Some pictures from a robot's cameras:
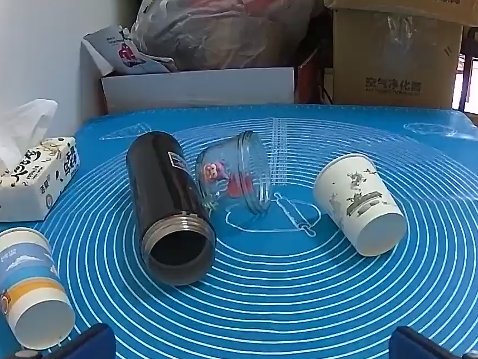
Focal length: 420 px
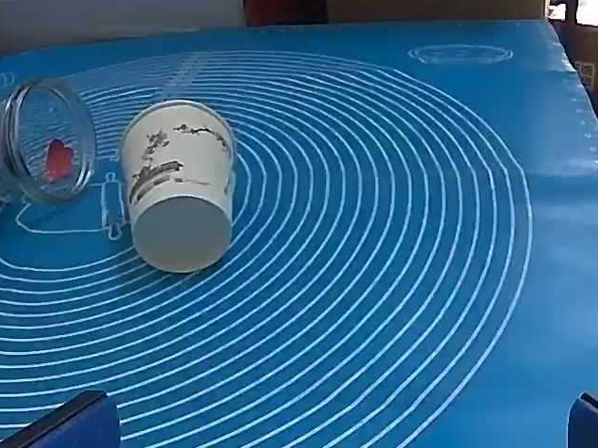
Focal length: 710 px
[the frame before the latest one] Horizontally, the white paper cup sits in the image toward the right.
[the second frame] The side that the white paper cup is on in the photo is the left.
